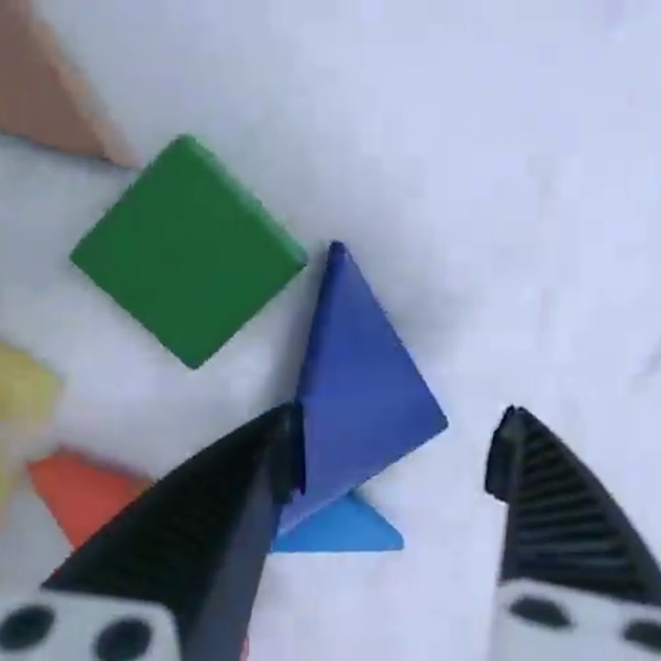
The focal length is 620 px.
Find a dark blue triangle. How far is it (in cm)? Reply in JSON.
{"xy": [358, 373], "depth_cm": 13.0}
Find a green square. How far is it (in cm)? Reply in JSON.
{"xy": [190, 251], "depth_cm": 12.5}
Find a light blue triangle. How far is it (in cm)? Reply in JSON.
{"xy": [338, 526], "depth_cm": 14.9}
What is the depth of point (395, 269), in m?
0.135
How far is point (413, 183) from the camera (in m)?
0.129
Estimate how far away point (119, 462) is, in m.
0.152
